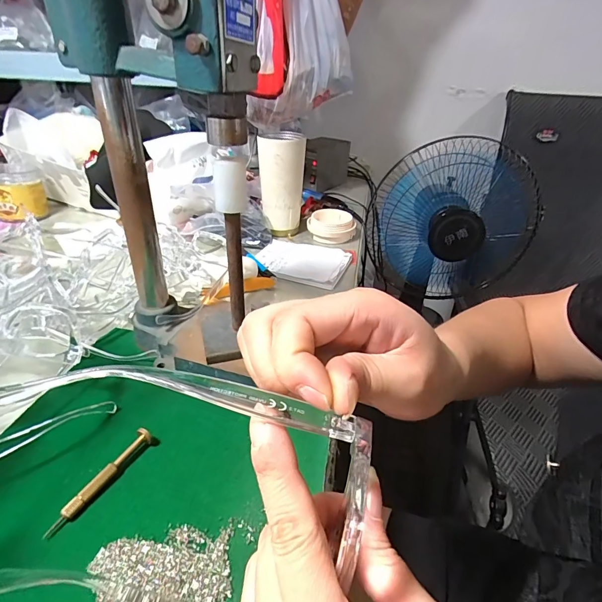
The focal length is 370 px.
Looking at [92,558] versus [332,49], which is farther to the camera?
[332,49]

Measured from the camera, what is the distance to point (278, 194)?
63.3 cm

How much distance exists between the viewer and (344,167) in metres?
1.038

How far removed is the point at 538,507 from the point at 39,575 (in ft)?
0.887

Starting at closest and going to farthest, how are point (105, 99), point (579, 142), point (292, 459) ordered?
point (292, 459)
point (105, 99)
point (579, 142)

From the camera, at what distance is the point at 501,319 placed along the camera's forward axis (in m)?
0.321

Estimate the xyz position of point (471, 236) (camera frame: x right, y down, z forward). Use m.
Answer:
(0.325, -0.123, 0.707)

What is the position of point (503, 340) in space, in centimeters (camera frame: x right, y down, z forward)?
(16.6, 3.3, 30.4)

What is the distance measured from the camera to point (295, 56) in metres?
0.616

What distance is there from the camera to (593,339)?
268 mm

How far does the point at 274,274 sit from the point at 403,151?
1.081 m

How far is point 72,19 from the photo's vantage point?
0.856 ft

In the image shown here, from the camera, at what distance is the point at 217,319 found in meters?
0.392

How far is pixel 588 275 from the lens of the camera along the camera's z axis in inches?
42.14

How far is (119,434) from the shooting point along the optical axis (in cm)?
31.8

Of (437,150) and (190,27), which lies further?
(437,150)

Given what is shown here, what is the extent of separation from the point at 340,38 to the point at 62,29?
503mm

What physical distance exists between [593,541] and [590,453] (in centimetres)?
4.9

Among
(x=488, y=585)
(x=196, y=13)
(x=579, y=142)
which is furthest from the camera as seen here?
(x=579, y=142)

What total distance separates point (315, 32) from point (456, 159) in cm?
35.3

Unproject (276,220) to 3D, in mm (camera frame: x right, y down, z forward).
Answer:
(-44, -143, 659)

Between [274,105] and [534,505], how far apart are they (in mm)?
662
